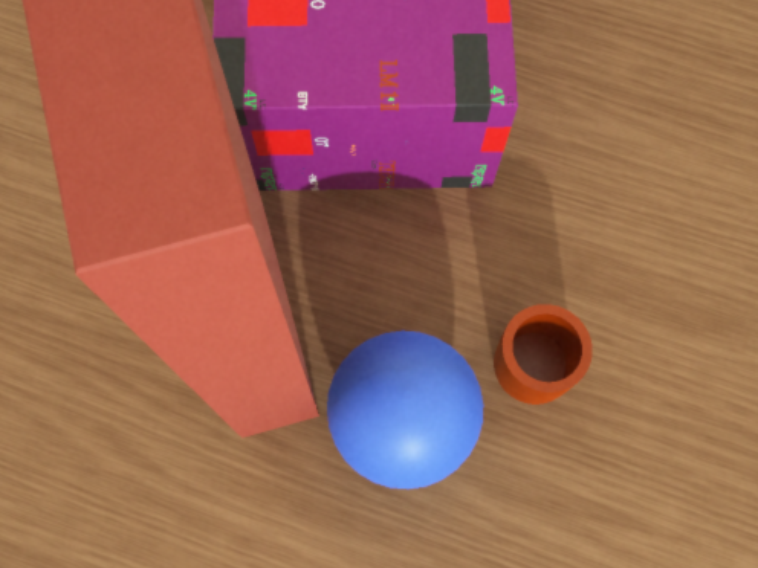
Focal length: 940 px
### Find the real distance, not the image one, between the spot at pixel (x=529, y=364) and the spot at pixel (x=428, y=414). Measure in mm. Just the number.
87

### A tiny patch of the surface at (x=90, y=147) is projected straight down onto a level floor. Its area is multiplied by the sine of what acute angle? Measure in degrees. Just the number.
90

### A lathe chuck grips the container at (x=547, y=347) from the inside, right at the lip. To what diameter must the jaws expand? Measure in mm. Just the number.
30

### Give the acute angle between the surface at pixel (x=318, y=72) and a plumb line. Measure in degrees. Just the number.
90

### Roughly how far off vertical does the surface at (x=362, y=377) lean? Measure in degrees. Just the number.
53

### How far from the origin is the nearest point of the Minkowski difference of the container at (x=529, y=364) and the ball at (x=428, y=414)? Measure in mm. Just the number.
15

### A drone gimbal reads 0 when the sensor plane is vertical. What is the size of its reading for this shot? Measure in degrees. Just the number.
74

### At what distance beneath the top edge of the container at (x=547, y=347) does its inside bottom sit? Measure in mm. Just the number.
34

